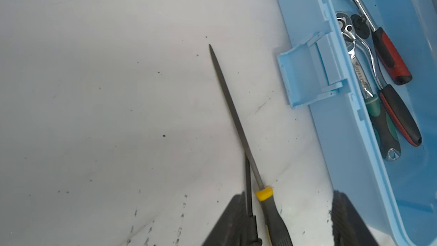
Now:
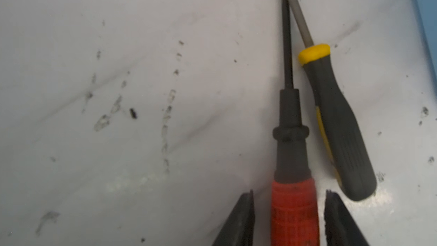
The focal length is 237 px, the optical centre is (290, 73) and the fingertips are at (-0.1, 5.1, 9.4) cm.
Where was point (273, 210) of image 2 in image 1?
out of view
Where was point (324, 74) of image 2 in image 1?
[270, 206]
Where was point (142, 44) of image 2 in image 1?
[162, 201]
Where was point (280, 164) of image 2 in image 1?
out of view
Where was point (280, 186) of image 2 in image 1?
out of view
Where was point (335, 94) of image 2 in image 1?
[276, 218]
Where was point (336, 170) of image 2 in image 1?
out of view
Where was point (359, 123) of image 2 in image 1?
[290, 232]
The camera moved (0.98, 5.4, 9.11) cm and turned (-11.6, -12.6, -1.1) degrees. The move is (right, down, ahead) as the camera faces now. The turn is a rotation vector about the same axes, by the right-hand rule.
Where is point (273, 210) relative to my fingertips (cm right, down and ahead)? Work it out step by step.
In image 1: out of view, so can't triangulate
Estimated depth ≈ 9.0 cm
Right of the camera ≈ -0.7 cm
Down from the camera ≈ 4.9 cm
Offset = (right, down, depth) − fingertips = (-0.7, 4.9, 9.0) − (-0.1, 5.1, 9.4) = (-0.6, -0.2, -0.4) cm
Between the fingers? yes
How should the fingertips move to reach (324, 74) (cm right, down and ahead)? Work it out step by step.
In image 1: (270, 206)
Lens distortion: small, but non-square pixels can throw off triangulation
Estimated depth ≈ 9.5 cm
Right of the camera = (x − centre x) × depth / focal length = (324 − 290) × 9.5 / 237 = 1.4 cm
Down from the camera = (y − centre y) × depth / focal length = (74 − 73) × 9.5 / 237 = 0.0 cm
Offset = (right, down, depth) − fingertips = (1.4, 0.0, 9.5) − (-0.1, 5.1, 9.4) = (1.5, -5.1, 0.1) cm
Between the fingers? no
